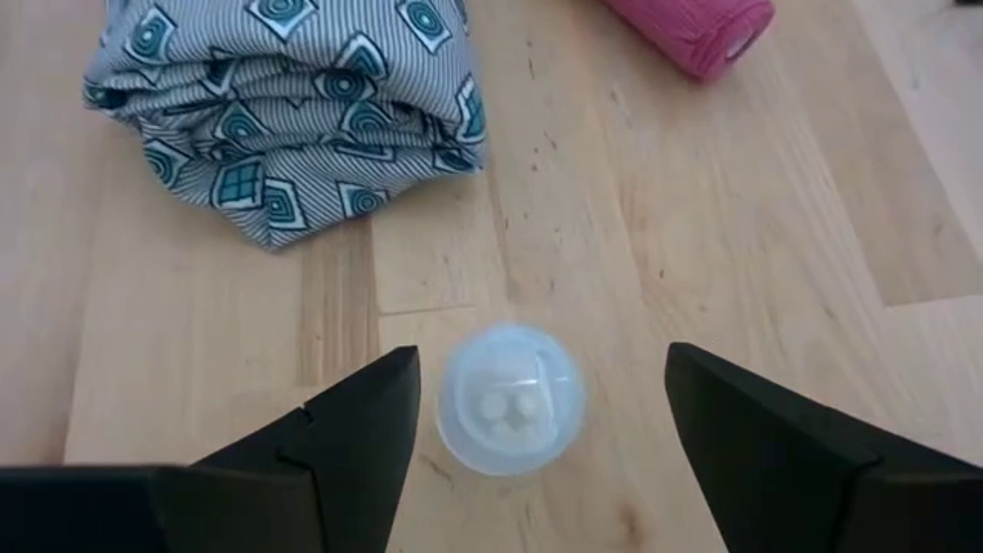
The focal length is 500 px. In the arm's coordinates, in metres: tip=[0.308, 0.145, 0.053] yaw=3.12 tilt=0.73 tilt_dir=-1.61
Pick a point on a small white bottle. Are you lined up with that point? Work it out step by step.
Small white bottle: at (510, 398)
Where the gripper would land if lowered straight down: (541, 365)
Error right in the picture ≈ -0.007 m
Error up in the picture ≈ -0.007 m
Picture right, in the arm's axes = (cos(yaw), sin(yaw)) = (cos(3.12), sin(3.12)) = (-1.000, 0.022)
Picture up, in the arm's axes = (-sin(yaw), cos(yaw)) = (-0.022, -1.000)
Move = error right · picture right + error up · picture up = -0.007 · (-1.000, 0.022) + (-0.007) · (-0.022, -1.000) = (0.007, 0.007) m
Target = tip + move = (0.308, 0.145) + (0.007, 0.007) = (0.315, 0.152) m
Length of the move = √(0.007² + 0.007²) = 0.010 m
Lined up (within 0.02 m)? 0.010 < 0.02, so yes
